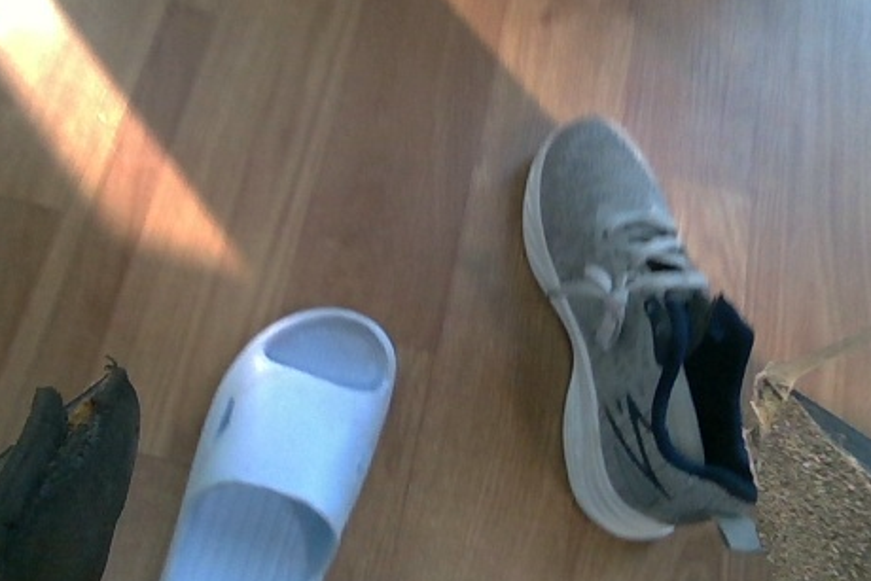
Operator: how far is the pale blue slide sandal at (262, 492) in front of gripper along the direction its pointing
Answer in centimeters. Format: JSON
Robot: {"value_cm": 23.3}
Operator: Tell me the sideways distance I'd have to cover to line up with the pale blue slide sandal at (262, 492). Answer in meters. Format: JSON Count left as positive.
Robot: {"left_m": 0.072}
